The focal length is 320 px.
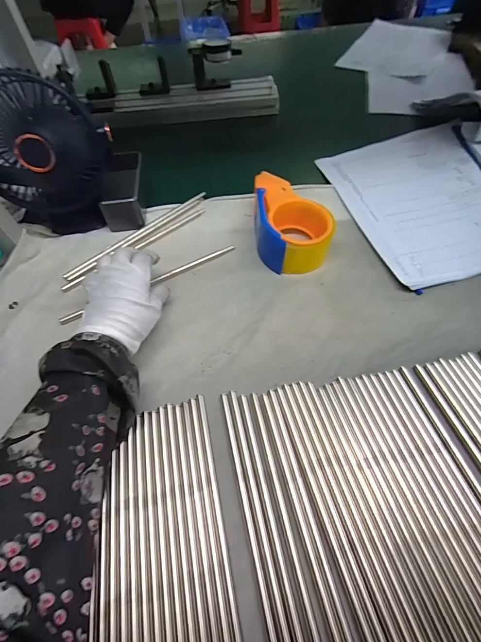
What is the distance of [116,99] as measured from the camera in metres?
0.650

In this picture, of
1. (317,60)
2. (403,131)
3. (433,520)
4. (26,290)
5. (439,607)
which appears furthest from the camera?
(317,60)

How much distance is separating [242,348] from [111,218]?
0.904ft

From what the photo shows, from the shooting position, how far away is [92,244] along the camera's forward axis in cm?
47.2

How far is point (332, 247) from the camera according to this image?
43.2 centimetres

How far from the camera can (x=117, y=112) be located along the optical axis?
0.627m

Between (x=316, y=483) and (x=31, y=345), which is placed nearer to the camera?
(x=316, y=483)

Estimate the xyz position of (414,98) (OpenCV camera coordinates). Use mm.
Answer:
(353, -451, 655)

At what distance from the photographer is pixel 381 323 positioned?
364 mm

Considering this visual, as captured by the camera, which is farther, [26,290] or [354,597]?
[26,290]

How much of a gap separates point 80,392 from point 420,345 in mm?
332

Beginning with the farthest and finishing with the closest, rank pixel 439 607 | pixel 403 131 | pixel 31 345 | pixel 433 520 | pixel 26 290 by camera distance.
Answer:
pixel 403 131 → pixel 26 290 → pixel 31 345 → pixel 433 520 → pixel 439 607

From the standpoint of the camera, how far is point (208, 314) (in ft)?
1.275

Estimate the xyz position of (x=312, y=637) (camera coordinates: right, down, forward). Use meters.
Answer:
(0.050, 0.220, 0.224)

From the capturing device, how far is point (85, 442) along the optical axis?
0.243 m

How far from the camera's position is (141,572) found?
0.815 feet

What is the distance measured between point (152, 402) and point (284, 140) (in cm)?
57.1

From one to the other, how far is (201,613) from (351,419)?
0.192m

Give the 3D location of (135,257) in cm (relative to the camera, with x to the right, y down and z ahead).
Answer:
(-11.5, -6.9, 35.2)

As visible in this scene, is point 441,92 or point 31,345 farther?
point 441,92

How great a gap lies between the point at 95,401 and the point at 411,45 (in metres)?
1.072

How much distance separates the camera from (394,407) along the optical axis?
1.012 ft

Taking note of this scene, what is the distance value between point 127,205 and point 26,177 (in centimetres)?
13.5
